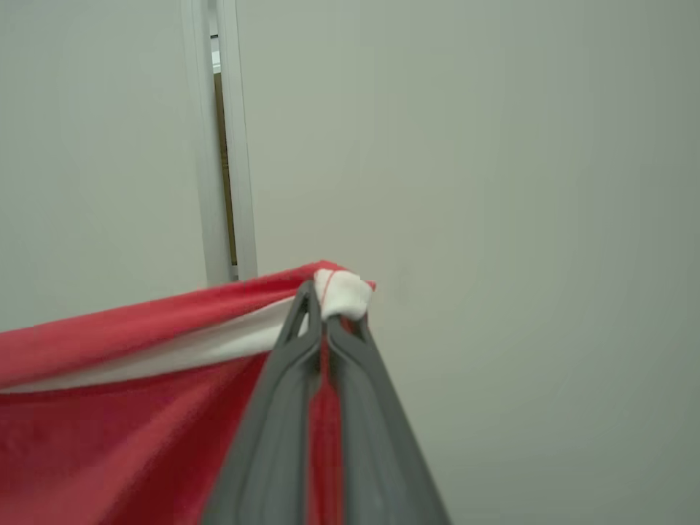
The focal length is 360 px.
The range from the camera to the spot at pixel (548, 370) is 534 millimeters.
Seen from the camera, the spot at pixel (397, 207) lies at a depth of 526 millimeters.
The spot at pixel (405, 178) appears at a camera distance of 522 millimeters.
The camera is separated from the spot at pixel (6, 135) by 531 millimeters.
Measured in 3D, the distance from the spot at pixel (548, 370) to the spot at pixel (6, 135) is 930 millimeters.
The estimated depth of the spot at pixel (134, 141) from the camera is 529 millimeters.
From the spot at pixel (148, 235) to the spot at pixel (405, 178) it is 406 millimeters.
